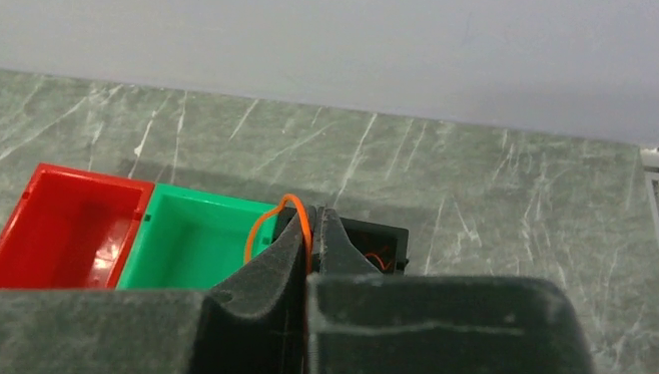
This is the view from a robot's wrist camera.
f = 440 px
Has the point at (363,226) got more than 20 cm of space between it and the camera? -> yes
